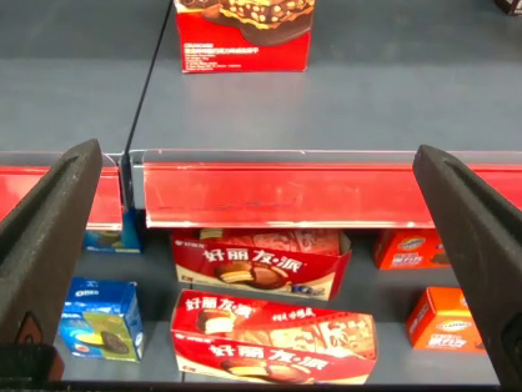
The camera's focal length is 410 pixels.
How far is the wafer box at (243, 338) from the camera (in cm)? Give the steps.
True size ≈ 24.5 cm
Edge pixels: (172, 329), (376, 357)
Apparent size = √((376 − 172)² + (357 − 329)²) = 206 px
Distance = focal length × true size ÷ apparent size = 410 × 24.5 ÷ 206 = 48.8 cm
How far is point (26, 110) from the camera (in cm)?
29.4
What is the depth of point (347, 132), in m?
0.276
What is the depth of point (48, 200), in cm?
9.4
